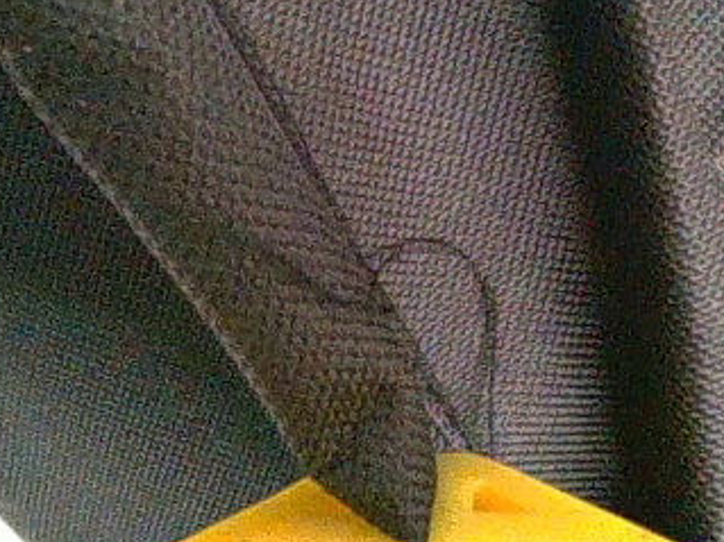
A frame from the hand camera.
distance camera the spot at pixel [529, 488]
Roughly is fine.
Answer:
8 cm
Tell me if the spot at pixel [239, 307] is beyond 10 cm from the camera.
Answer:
no
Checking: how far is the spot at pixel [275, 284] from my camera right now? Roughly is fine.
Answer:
8 cm
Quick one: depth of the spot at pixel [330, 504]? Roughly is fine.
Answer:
8 cm
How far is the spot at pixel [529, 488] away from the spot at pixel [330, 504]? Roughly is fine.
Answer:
2 cm
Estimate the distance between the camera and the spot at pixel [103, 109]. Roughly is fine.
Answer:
7 cm
